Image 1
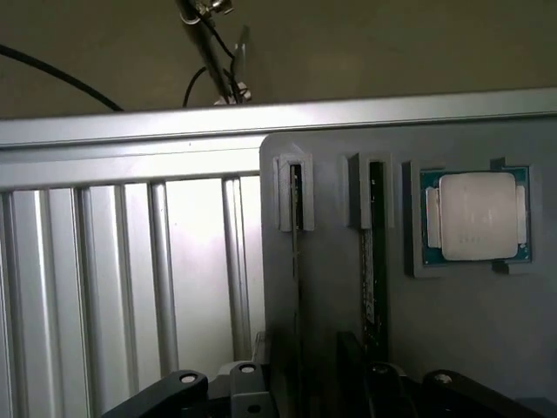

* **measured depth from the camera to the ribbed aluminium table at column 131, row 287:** 18.4 cm
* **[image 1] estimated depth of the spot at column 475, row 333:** 17.8 cm
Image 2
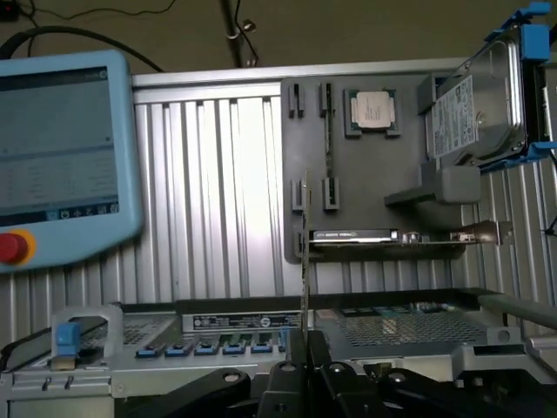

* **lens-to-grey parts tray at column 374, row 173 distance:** 39.8 cm
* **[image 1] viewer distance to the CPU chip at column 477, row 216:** 16.4 cm
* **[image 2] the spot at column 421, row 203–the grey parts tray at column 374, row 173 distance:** 6.6 cm
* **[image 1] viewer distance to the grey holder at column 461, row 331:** 17.8 cm
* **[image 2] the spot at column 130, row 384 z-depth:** 21.8 cm
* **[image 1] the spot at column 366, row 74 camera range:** 103.8 cm
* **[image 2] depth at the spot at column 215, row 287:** 39.1 cm
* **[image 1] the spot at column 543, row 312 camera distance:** 17.9 cm
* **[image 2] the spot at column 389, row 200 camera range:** 38.3 cm
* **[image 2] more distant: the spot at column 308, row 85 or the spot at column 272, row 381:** The spot at column 308, row 85
